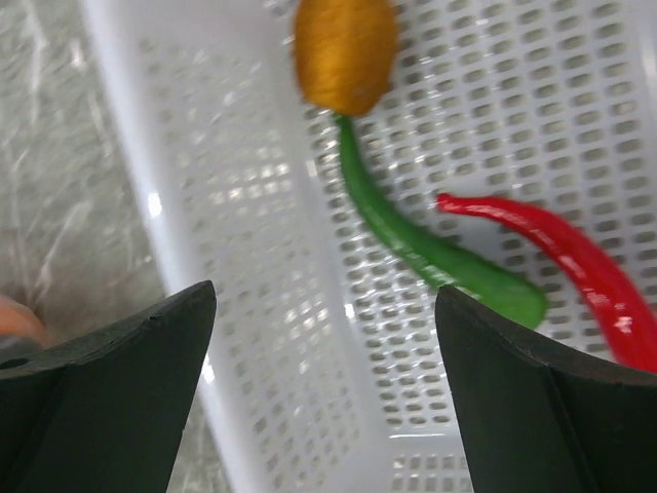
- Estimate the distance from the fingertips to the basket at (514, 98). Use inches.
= 6.0
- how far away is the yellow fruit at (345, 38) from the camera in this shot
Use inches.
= 7.5
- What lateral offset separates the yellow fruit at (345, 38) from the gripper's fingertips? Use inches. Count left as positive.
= -0.3
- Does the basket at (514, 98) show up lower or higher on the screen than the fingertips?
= higher
